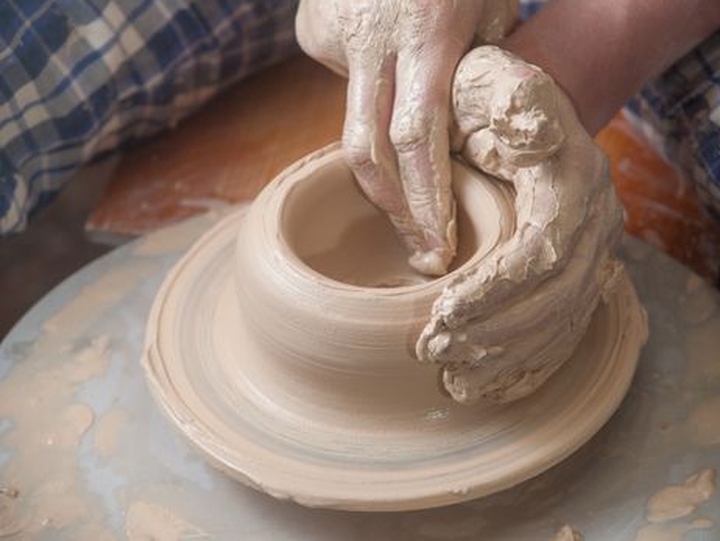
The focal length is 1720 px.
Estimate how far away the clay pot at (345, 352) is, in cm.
71.2
